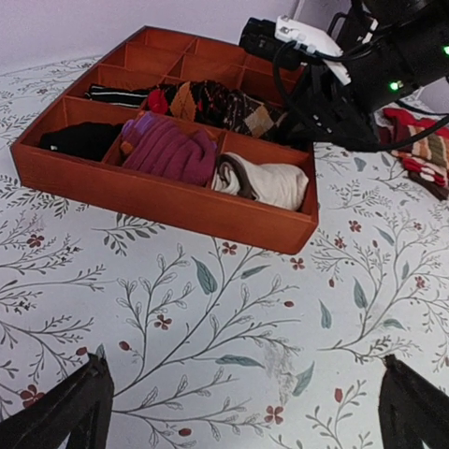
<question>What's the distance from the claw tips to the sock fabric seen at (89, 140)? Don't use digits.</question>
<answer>Twenty-five centimetres.</answer>
